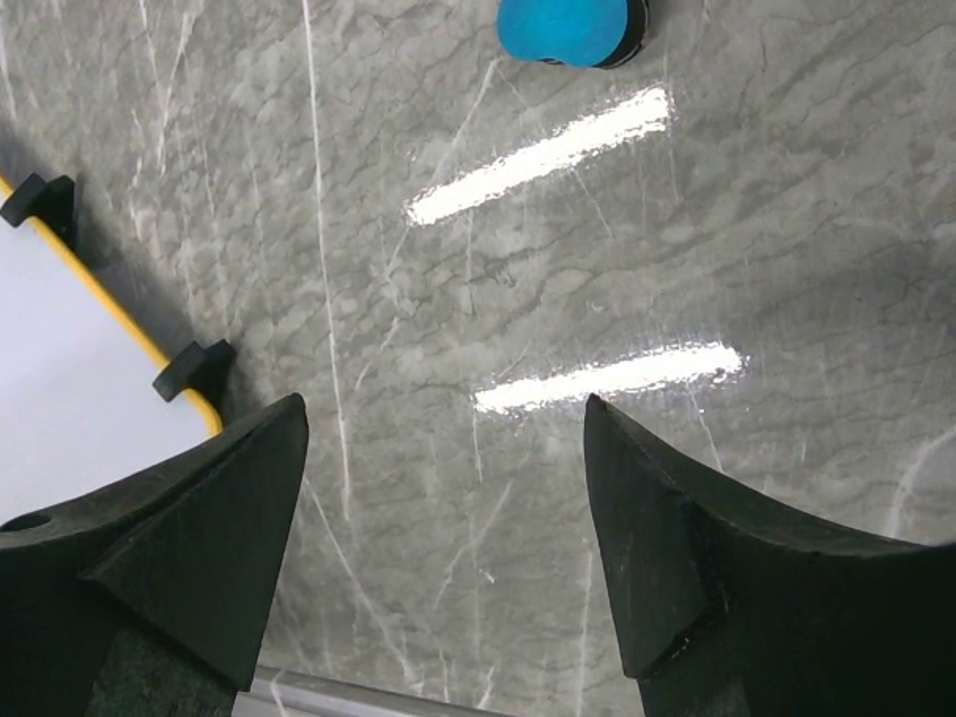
From the fingertips, how far forward (along the gripper axis) is the white board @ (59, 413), in inches? Answer in a sentence. -> The approach-axis offset between the TCP and the white board is 3.6 inches.
Work out how far the gripper fingertips are from the blue eraser. (Unit: inches) Answer in a sentence. -> Measured from the fingertips, the blue eraser is 4.3 inches away.
In which lateral direction, left or right, does the white board sit relative to the gripper? Answer in a sentence. -> Aligning the TCP with the white board requires a shift to the left.
